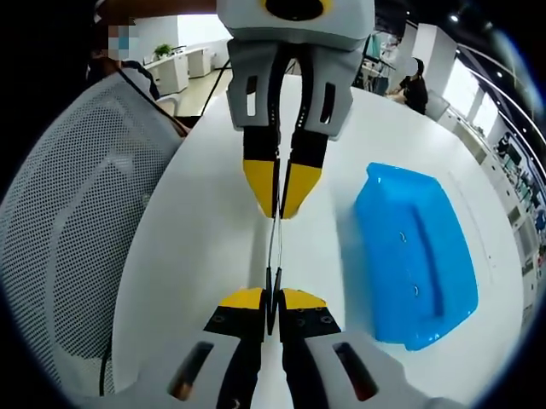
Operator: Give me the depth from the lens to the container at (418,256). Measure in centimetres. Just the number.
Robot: 15.2
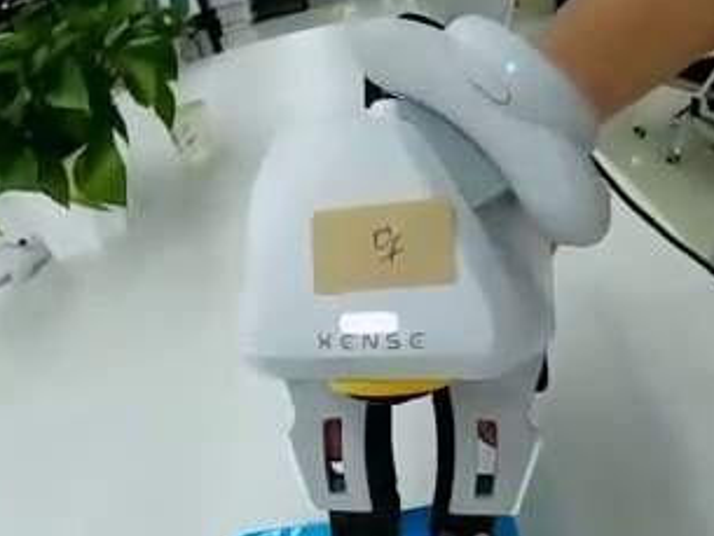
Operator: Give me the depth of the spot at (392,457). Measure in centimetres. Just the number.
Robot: 16.5
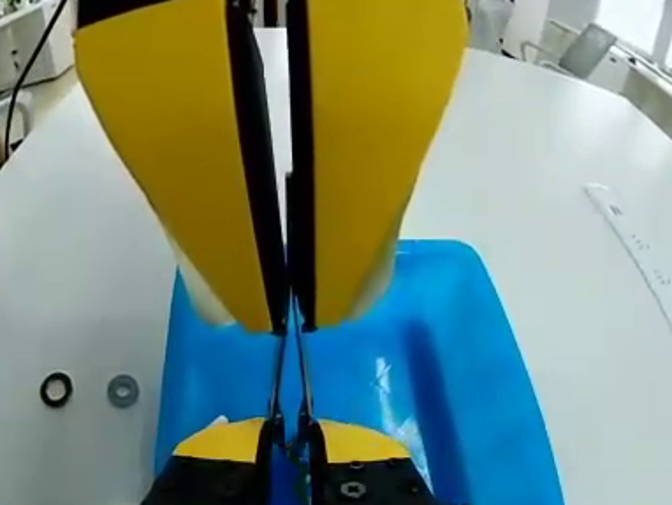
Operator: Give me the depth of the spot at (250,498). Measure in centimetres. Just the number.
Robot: 6.5
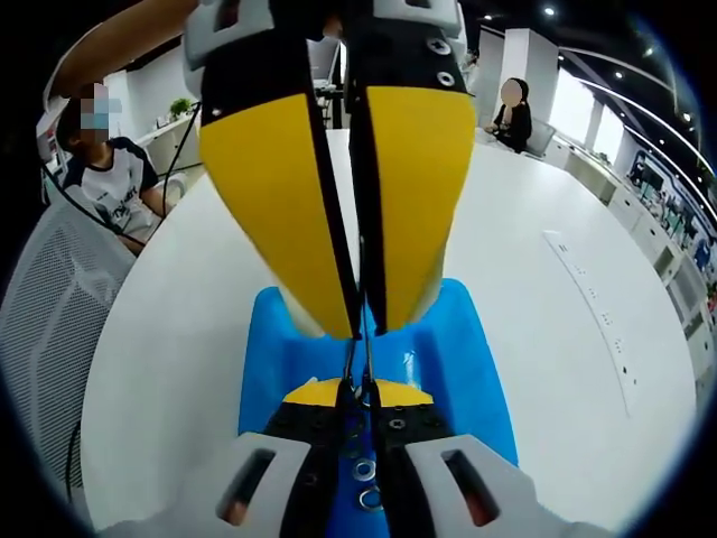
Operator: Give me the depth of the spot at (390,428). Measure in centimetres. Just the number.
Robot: 6.6
